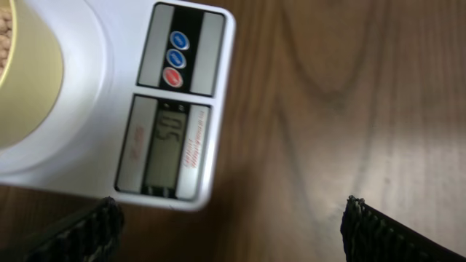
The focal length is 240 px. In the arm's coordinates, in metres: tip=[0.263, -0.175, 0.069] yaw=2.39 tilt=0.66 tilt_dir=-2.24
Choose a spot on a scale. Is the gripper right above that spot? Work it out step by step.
Scale: pixel (121, 144)
Where the gripper would land: (240, 199)
Gap right in the picture: about -0.079 m
Gap up in the picture: about 0.037 m
Picture right, in the arm's axes = (cos(yaw), sin(yaw)) = (cos(2.39), sin(2.39)) = (-0.731, 0.683)
Picture up, in the arm's axes = (-sin(yaw), cos(yaw)) = (-0.683, -0.731)
Move = gap right * picture right + gap up * picture up = -0.079 * (-0.731, 0.683) + 0.037 * (-0.683, -0.731) = (0.032, -0.081) m
Target = tip + move = (0.263, -0.175) + (0.032, -0.081) = (0.295, -0.256) m
Length of the move = sqrt(0.032^2 + (-0.081)^2) = 0.087 m
Lined up (within 0.02 m)? 0.087 >= 0.02, so no
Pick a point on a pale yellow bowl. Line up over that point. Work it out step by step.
Pale yellow bowl: pixel (33, 73)
Where the gripper would land: (240, 199)
Gap right in the picture: about -0.104 m
Gap up in the picture: about 0.067 m
Picture right, in the arm's axes = (cos(yaw), sin(yaw)) = (cos(2.39), sin(2.39)) = (-0.731, 0.683)
Picture up, in the arm's axes = (-sin(yaw), cos(yaw)) = (-0.683, -0.731)
Move = gap right * picture right + gap up * picture up = -0.104 * (-0.731, 0.683) + 0.067 * (-0.683, -0.731) = (0.030, -0.120) m
Target = tip + move = (0.263, -0.175) + (0.030, -0.120) = (0.293, -0.295) m
Length of the move = sqrt(0.030^2 + (-0.120)^2) = 0.124 m
Lined up before the move (within 0.02 m)? 0.124 >= 0.02, so no
